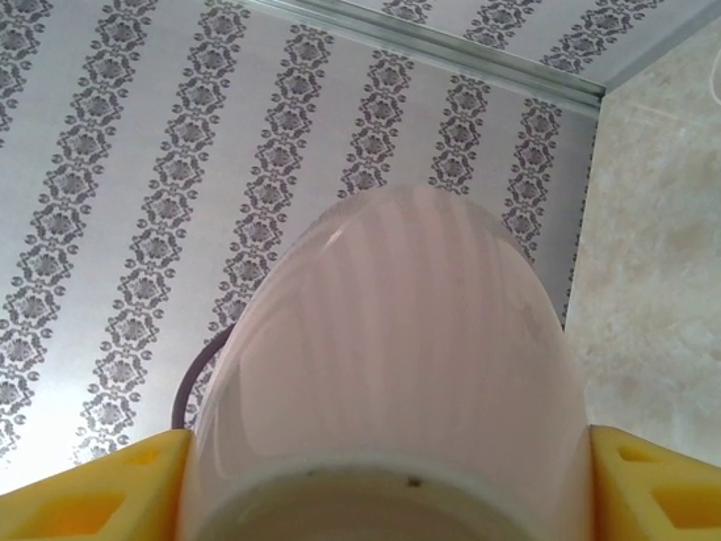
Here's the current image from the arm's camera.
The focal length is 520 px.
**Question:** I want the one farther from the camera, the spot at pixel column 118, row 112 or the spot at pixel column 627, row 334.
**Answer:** The spot at pixel column 118, row 112.

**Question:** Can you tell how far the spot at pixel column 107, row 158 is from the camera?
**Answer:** Approximately 0.749 m.

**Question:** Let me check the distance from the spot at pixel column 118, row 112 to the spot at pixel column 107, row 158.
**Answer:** Approximately 0.071 m.

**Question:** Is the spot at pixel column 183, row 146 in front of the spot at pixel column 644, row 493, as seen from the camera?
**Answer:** No.

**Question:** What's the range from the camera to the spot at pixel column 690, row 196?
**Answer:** Approximately 0.565 m.

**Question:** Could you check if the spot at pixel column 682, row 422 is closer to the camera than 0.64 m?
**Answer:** Yes.

